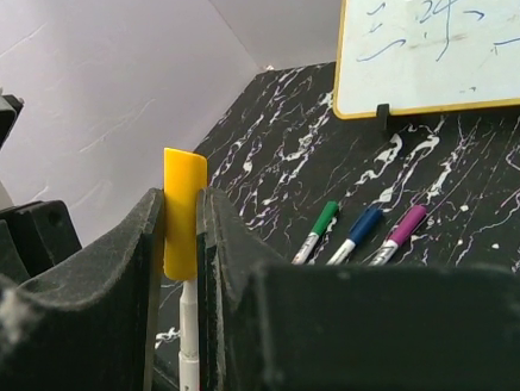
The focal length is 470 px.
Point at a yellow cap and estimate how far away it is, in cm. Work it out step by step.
Pixel: (185, 168)
Opposite edges: (185, 151), (185, 279)
Apparent size = 279 − 151 = 128 px
Real size ≈ 4.0 cm
Distance from the camera = focal length × real size ÷ apparent size = 470 × 4.0 ÷ 128 = 14.7 cm
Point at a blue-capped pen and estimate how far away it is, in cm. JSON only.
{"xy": [371, 216], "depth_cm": 44.5}
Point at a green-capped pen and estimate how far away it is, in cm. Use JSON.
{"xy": [330, 211], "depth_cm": 48.8}
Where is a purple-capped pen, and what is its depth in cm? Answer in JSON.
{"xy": [414, 216], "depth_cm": 41.5}
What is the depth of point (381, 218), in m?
0.449
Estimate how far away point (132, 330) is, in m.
0.073
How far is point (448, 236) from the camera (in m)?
0.390
